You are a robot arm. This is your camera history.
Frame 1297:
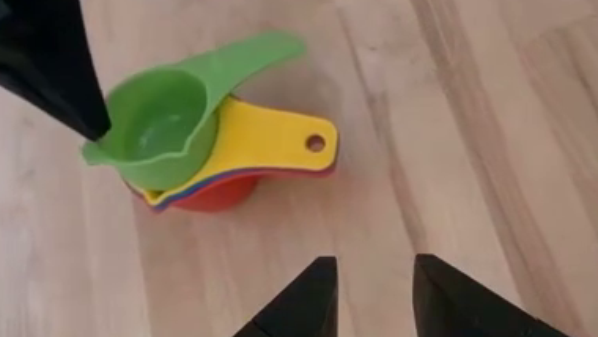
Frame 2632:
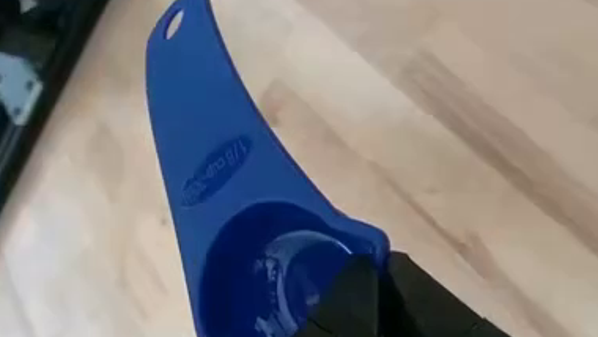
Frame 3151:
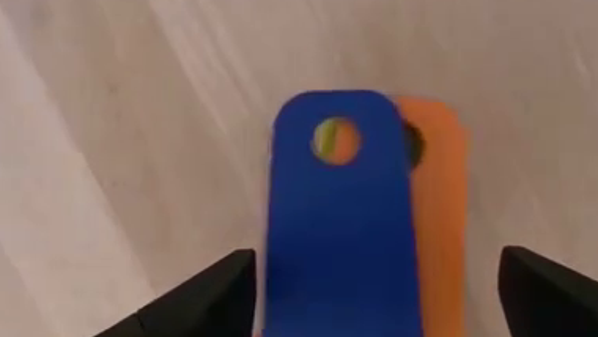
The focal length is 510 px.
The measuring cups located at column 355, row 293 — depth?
About 10.1 cm.

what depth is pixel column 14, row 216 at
About 19.1 cm.

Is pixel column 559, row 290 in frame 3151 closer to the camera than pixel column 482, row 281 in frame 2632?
Yes.

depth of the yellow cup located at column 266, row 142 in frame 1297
About 28.0 cm.

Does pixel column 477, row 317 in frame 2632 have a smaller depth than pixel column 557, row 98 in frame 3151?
Yes.

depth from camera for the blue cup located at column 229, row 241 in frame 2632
About 13.0 cm.

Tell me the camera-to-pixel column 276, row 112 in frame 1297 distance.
About 28.3 cm.

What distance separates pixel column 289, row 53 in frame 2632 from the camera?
About 35.4 cm.

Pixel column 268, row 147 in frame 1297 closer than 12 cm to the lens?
No.

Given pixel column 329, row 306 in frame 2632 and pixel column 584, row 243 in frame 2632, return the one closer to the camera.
Pixel column 329, row 306 in frame 2632.

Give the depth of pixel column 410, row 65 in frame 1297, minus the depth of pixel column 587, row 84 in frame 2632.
7.5 cm.

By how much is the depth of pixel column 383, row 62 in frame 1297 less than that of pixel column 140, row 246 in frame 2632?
10.3 cm.

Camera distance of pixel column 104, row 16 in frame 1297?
About 45.0 cm.

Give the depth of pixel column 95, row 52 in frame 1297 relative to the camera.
About 44.4 cm.

